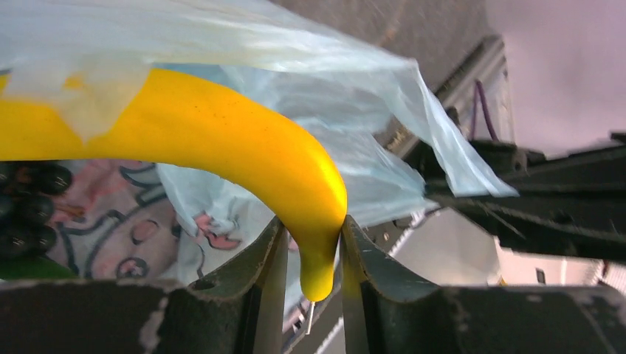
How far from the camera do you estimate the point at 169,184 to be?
202 mm

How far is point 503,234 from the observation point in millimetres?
243

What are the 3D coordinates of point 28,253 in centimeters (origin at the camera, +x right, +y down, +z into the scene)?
(-17.3, 4.5, 18.9)

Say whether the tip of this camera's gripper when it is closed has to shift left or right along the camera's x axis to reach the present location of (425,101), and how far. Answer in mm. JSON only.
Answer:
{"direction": "right", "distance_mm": 59}

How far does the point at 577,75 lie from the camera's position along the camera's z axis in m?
0.549

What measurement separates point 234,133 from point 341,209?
4.9 cm

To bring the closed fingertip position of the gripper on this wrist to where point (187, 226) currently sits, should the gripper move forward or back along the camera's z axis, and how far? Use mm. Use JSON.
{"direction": "forward", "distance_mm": 70}

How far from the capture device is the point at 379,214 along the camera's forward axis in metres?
0.240

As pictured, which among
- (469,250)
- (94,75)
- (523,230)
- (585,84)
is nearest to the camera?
(94,75)

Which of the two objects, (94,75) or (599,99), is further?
(599,99)

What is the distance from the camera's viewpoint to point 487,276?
2.522 feet

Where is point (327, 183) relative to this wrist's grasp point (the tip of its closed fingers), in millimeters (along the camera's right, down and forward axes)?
(5, -17, -38)

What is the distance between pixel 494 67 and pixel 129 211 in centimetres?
63.1

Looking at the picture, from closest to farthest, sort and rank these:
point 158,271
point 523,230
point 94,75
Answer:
point 94,75
point 523,230
point 158,271

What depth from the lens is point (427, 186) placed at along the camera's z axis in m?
0.225

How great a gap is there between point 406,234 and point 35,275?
0.432m

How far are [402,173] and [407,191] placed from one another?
1.4 centimetres

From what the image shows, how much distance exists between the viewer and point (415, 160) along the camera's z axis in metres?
0.453

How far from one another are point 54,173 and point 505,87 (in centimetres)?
71.6

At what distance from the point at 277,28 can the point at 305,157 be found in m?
0.067

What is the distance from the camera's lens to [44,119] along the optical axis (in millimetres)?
82

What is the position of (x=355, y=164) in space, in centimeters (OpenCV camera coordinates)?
(2.7, -1.0, 23.0)

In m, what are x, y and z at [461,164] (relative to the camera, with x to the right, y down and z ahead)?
(0.085, -0.009, 0.190)

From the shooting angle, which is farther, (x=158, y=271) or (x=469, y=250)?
(x=469, y=250)

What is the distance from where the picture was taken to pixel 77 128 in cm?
8.4

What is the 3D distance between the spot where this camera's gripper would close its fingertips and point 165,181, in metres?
0.108
